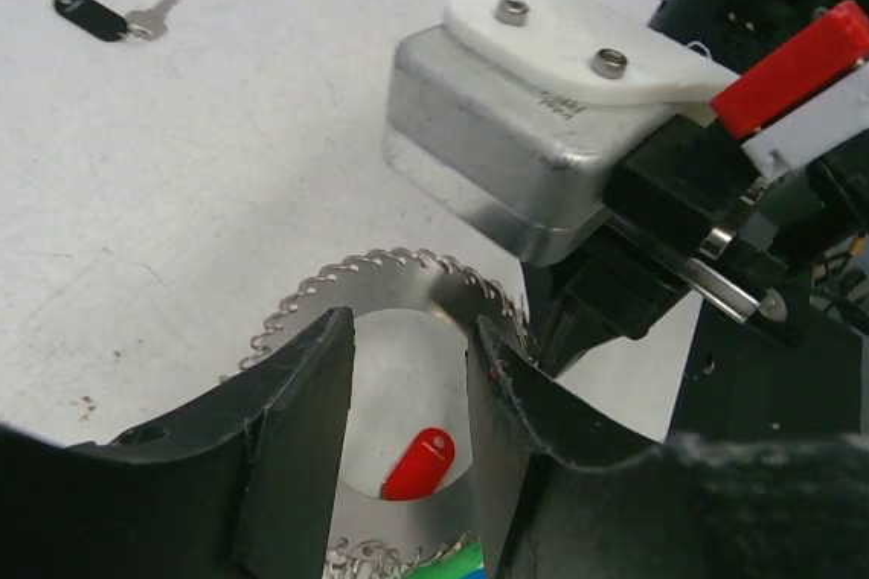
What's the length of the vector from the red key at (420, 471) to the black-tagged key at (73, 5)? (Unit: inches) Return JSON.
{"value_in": 13.9}

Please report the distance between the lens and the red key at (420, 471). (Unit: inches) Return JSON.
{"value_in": 11.5}

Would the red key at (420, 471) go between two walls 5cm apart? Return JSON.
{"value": true}

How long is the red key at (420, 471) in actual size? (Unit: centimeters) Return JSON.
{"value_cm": 3.8}

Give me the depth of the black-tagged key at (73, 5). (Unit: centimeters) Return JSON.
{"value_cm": 37.4}

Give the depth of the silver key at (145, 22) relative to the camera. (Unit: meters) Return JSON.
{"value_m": 0.389}

